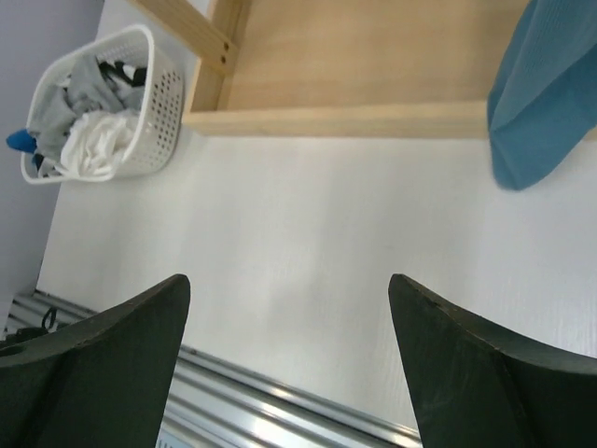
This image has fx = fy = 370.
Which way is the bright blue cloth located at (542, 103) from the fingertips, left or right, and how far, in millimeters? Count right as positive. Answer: +190
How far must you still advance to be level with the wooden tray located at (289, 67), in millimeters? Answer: 407
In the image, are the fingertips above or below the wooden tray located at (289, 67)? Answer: below
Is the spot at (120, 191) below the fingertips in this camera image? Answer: no
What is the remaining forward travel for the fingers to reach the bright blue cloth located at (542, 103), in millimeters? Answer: 168
